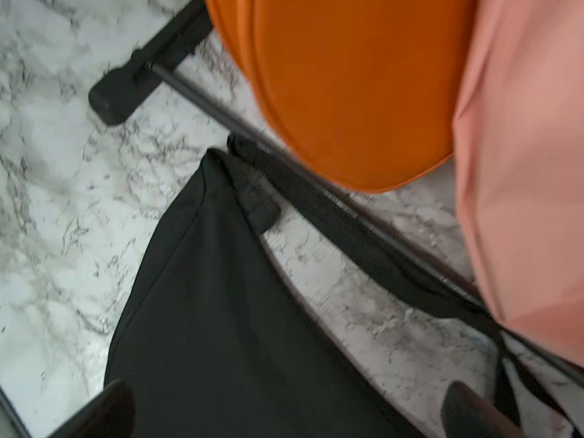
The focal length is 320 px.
hand lateral shift for the black strap at x=344, y=224 (m):
right 0.045
viewer distance to the black strap at x=344, y=224 (m):
0.275
